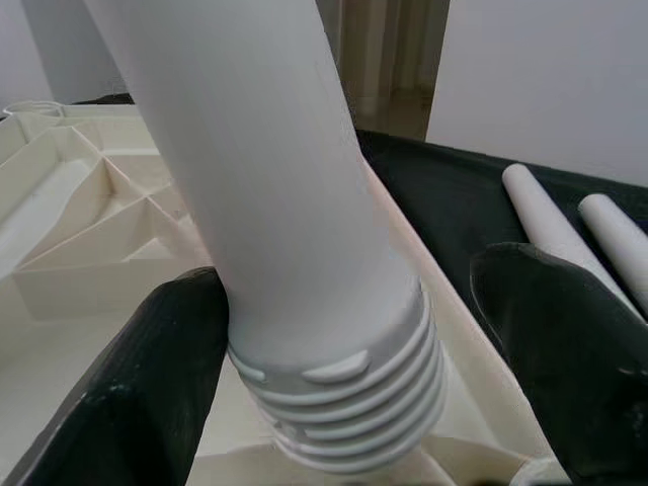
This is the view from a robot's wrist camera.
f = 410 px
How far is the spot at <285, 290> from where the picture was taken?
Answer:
It's about 7.7 cm away.
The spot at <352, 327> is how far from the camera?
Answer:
The spot at <352, 327> sits about 7.7 cm away.
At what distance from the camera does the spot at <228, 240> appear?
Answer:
The camera is 7.5 cm from the spot at <228, 240>.
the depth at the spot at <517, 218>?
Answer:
37.5 cm.
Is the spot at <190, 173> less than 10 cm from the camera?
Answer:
yep
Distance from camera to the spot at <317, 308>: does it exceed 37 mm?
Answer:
yep
